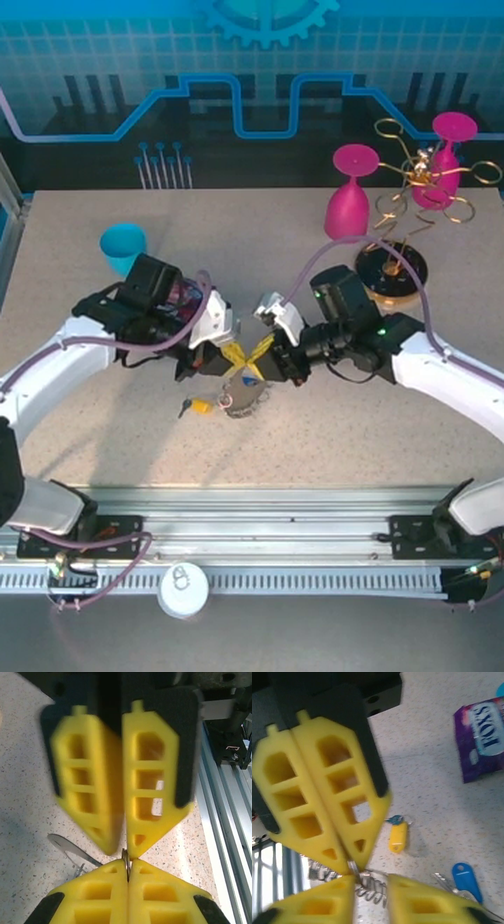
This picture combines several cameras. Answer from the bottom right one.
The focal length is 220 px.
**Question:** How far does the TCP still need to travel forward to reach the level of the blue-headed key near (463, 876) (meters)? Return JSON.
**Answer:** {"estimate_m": 0.109}

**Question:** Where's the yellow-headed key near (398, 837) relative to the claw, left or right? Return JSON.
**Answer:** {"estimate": "right"}

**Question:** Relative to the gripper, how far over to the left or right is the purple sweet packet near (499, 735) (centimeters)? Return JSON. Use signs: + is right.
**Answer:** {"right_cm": 16.9}

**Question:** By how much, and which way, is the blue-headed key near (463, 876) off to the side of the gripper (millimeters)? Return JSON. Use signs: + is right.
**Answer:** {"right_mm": 104}

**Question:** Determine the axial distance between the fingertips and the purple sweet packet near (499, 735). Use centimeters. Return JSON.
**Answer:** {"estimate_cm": 22.1}

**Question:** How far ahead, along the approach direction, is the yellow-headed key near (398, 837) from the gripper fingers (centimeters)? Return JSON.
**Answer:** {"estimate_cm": 16.8}

